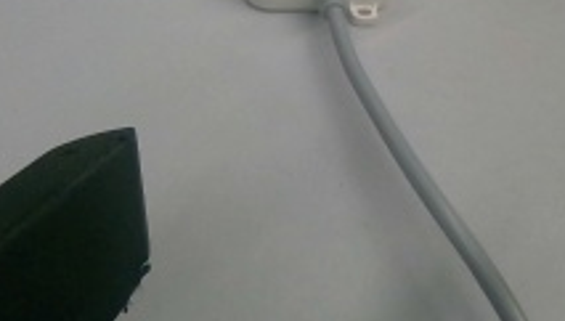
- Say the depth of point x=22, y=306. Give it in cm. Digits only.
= 6.9
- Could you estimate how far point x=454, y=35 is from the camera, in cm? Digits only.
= 26.5
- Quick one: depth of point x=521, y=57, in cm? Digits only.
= 26.1
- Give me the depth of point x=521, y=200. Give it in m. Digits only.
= 0.214
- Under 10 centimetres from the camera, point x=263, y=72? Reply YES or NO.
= NO.
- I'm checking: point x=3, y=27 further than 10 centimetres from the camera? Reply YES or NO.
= YES.
